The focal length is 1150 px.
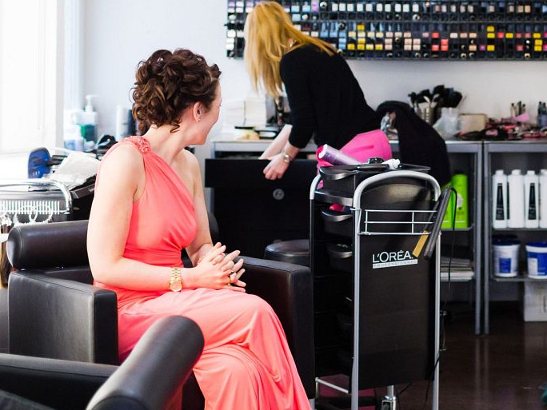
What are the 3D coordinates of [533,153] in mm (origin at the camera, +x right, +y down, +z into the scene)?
(1583, -308, 6878)

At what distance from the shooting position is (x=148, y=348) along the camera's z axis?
2.20 m

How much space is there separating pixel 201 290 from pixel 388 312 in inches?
37.6

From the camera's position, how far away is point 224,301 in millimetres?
3217

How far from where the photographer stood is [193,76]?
10.9ft

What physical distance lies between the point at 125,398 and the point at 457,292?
5173 mm

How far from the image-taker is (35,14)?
4.79 meters

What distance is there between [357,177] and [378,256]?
12.2 inches

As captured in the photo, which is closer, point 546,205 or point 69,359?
point 69,359

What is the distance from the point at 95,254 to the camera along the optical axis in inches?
128

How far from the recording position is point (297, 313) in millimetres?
3544

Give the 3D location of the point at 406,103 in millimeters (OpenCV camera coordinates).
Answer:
(814, -622, 7001)

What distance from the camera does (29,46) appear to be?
4.80 metres

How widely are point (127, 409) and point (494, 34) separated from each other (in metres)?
5.35

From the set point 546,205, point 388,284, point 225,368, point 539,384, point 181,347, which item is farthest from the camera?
point 546,205

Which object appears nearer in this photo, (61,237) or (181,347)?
(181,347)

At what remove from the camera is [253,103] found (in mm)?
6899

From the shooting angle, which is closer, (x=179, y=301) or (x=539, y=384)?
(x=179, y=301)

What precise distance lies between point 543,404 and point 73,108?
145 inches

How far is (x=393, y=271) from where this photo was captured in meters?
4.01

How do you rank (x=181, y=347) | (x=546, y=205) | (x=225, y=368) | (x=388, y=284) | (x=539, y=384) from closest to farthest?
(x=181, y=347) < (x=225, y=368) < (x=388, y=284) < (x=539, y=384) < (x=546, y=205)

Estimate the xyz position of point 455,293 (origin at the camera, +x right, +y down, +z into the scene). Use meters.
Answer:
(1.10, 0.54, 6.91)

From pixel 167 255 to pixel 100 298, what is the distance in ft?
1.28
